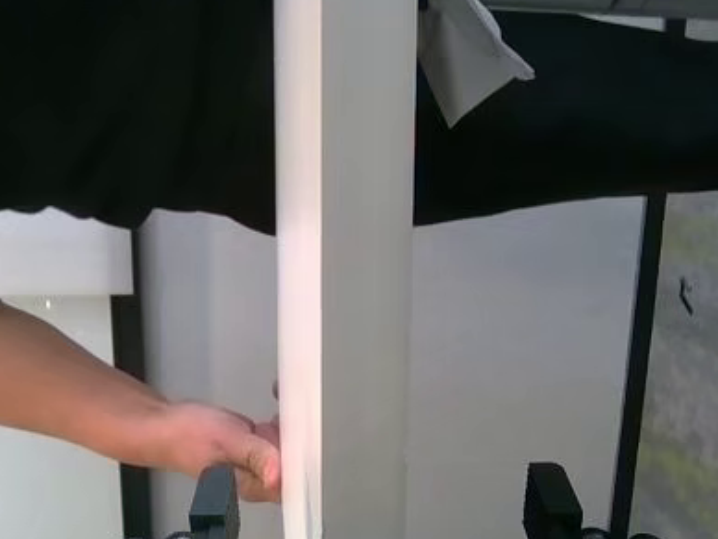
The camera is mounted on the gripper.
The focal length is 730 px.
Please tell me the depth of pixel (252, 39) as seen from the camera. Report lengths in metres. 0.541 metres.
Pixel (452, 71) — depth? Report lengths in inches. 11.3 inches.
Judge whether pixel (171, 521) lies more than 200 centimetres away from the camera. No.
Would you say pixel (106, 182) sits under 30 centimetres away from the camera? No.
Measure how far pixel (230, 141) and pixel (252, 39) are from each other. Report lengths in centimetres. 8.1 centimetres.
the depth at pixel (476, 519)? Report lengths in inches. 59.0 inches.
